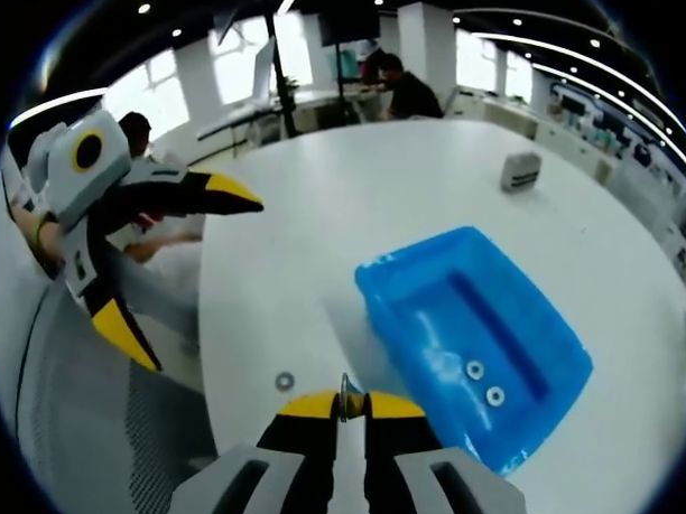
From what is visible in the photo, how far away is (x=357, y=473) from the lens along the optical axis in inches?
4.32

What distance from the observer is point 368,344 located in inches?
7.17

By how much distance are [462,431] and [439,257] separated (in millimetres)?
144

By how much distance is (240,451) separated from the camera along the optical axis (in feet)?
0.151

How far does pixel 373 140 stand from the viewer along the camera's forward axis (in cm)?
55.3

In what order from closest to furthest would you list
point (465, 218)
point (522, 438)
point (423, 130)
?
point (522, 438), point (465, 218), point (423, 130)

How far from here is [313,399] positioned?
84 millimetres

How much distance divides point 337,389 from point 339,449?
0.155 feet

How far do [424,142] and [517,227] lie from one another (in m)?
0.359

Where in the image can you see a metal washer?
(344,389)

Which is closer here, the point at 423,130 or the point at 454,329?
the point at 454,329

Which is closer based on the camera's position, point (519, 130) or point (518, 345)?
point (518, 345)

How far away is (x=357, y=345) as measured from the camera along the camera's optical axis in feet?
0.598

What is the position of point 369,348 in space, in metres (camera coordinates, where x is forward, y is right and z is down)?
(0.179, 0.021, 0.073)

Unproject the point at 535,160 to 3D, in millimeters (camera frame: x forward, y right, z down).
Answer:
(314, 357, -193)

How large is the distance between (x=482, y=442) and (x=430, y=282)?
0.151 meters

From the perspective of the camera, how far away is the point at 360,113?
6.194 feet

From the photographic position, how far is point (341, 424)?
0.451 ft
